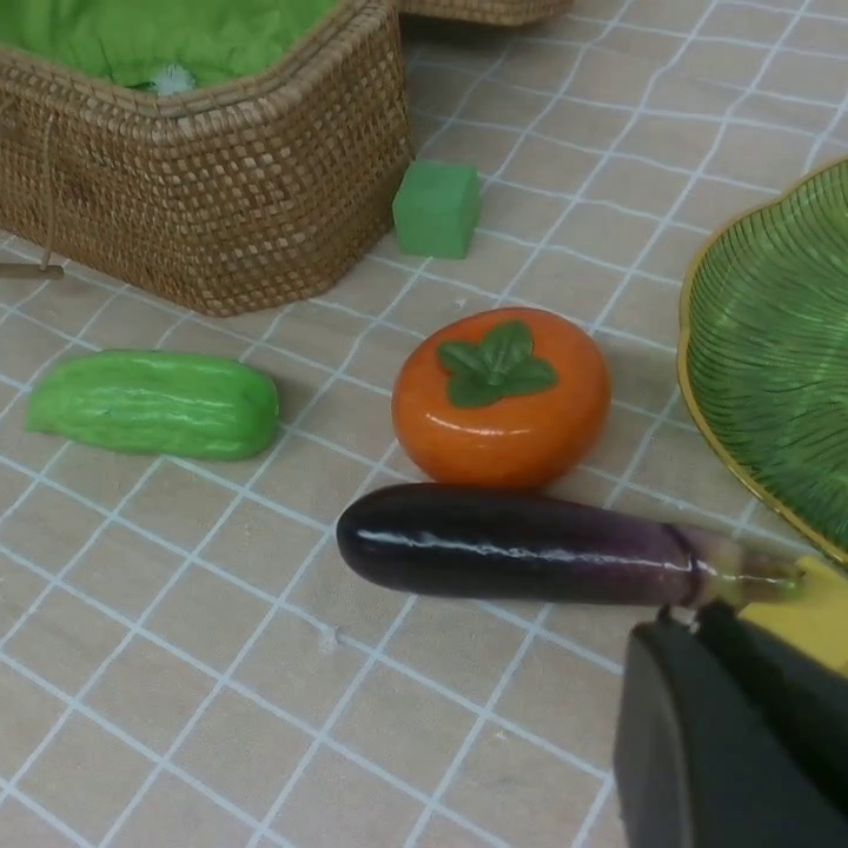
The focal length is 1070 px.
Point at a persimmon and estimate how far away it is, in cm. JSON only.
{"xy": [502, 384], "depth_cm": 41.7}
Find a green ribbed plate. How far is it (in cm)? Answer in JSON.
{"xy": [842, 351], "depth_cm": 46.2}
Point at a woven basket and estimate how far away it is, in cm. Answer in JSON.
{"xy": [209, 192], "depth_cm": 48.3}
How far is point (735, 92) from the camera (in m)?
0.586
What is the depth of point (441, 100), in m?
0.635
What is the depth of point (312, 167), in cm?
48.9
